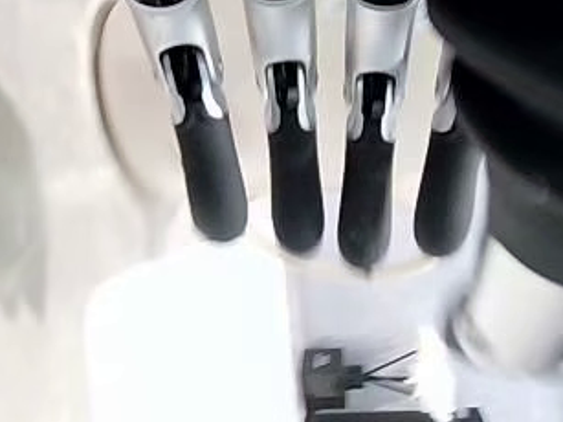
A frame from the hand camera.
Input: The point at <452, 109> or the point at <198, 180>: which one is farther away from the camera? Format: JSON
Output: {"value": "point at <198, 180>"}
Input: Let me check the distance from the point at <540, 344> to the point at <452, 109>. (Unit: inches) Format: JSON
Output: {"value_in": 2.8}
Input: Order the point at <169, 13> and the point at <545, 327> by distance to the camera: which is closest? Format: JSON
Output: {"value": "point at <169, 13>"}
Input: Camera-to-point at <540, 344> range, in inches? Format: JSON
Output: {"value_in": 5.6}
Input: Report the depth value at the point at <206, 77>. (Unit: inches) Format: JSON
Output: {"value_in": 4.9}
